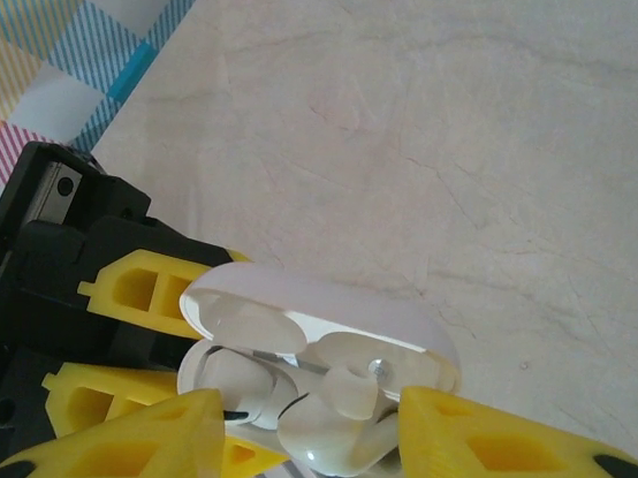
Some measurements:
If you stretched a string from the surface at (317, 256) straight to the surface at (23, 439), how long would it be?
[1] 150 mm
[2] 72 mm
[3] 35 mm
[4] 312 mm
[4] 312 mm
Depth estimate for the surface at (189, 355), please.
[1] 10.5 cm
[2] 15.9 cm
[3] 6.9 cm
[1] 10.5 cm
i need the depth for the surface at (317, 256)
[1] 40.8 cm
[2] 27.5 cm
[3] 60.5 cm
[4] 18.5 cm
[1] 40.8 cm
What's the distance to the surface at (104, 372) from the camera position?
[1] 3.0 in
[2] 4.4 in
[2] 4.4 in
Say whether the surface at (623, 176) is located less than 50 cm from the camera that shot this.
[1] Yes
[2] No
[1] Yes
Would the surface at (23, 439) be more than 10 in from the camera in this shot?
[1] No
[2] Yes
[1] No
